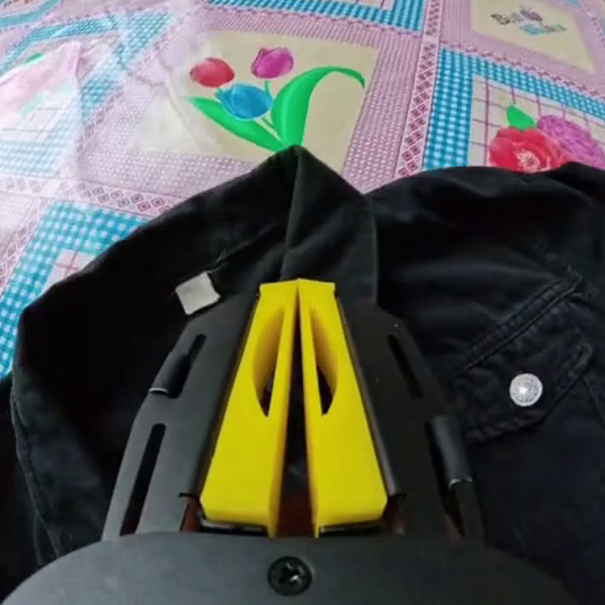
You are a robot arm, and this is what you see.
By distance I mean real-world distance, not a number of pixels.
The distance of the spot at pixel (163, 41) from the spot at pixel (40, 159) is about 17.9 cm.
The range from the camera to the spot at pixel (40, 159) is 27.1 cm.
Relative to the camera, the spot at pixel (375, 64) sits at a depth of 29.8 cm.
Along the optical axis, the spot at pixel (554, 61) is offset behind the spot at pixel (62, 164) by 5.4 cm.
From the viewpoint, the spot at pixel (163, 41) is farther than the spot at pixel (358, 580) by approximately 27.2 cm.
The distance between the camera and the spot at pixel (238, 78) comes out to 29.0 cm.
